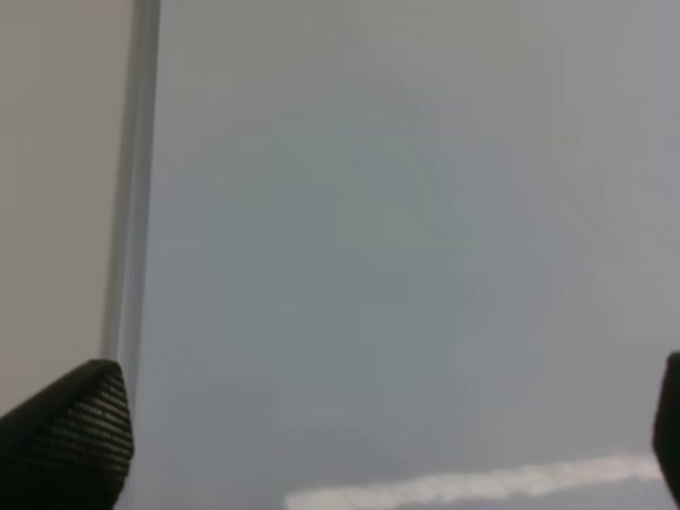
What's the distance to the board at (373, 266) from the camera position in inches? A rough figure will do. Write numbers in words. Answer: seventeen inches
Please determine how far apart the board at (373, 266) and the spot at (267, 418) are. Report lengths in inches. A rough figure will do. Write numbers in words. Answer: five inches
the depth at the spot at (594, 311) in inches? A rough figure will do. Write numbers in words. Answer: seventeen inches
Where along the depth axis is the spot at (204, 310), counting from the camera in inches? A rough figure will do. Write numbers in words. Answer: seventeen inches
